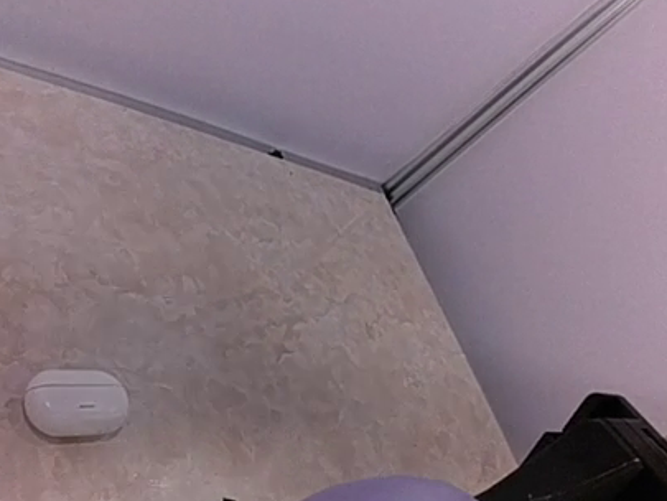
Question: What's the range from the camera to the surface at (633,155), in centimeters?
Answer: 68.7cm.

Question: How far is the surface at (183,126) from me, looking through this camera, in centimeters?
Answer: Depth: 59.2cm.

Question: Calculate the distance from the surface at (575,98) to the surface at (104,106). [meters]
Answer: ~0.611m

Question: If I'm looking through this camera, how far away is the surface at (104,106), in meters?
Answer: The surface at (104,106) sits about 0.516m away.

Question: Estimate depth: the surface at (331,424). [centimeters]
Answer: Maybe 48.2cm.

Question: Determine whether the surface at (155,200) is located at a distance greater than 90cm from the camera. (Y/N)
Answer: N

